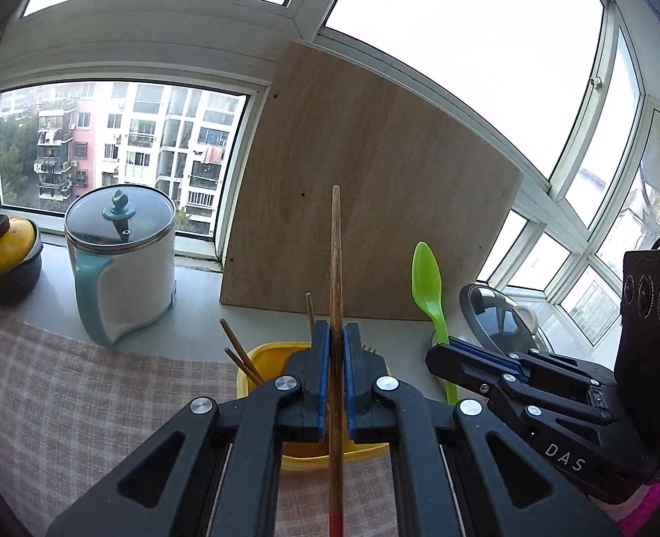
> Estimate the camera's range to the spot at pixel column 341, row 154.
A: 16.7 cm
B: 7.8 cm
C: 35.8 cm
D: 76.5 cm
C: 35.8 cm
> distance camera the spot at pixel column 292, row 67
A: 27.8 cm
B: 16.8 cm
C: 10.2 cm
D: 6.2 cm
A: 27.8 cm
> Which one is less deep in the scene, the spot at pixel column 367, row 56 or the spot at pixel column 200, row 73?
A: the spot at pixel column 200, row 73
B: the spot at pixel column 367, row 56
A: the spot at pixel column 200, row 73
